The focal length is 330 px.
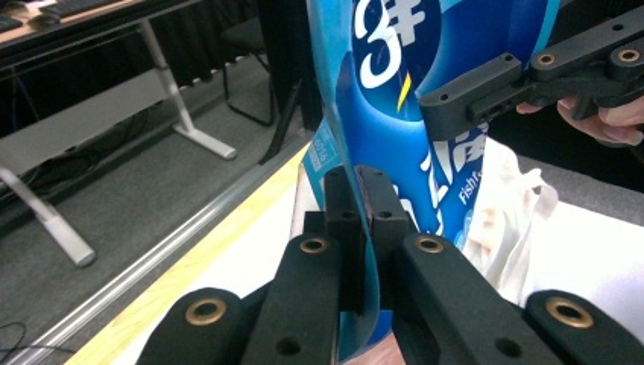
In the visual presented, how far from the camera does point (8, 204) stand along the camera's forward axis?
154.9cm

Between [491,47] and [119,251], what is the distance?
1.495 m

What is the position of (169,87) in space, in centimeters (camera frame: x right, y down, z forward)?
(-75.3, -47.0, 161.8)

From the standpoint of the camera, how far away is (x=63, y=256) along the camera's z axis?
1.306m

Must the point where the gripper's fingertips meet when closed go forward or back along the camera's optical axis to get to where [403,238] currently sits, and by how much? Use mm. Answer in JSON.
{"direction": "back", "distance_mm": 37}

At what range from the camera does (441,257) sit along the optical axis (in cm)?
6.9

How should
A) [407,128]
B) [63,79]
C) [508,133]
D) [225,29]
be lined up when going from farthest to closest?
[225,29], [63,79], [508,133], [407,128]

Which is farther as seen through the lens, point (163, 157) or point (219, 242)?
point (163, 157)

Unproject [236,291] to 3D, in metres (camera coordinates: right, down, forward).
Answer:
(-0.112, 0.141, 0.430)

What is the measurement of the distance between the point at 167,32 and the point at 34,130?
1000mm

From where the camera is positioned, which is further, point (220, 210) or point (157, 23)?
point (157, 23)

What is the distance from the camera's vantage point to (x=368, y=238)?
7.7cm

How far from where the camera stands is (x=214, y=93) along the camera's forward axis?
2.158m

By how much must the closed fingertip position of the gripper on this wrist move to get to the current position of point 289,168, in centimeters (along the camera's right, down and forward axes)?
(-7.2, -3.6, 51.4)

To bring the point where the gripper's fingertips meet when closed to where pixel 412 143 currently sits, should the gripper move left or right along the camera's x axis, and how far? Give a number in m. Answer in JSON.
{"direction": "right", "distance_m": 0.026}

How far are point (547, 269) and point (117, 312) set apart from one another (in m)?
1.258

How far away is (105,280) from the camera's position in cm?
120.8

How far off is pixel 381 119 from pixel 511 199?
357mm

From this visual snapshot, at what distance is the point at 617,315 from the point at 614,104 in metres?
0.377

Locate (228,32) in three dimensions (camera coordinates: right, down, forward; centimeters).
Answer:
(-48.1, -77.1, 168.7)

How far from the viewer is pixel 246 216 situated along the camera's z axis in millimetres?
546

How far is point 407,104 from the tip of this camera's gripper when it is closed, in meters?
0.046

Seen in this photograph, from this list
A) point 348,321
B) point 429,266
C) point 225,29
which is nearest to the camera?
point 429,266

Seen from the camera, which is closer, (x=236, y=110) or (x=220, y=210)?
(x=220, y=210)

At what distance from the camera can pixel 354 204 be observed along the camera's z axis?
0.085 m

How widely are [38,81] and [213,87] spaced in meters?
0.943

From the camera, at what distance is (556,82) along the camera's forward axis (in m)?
0.118
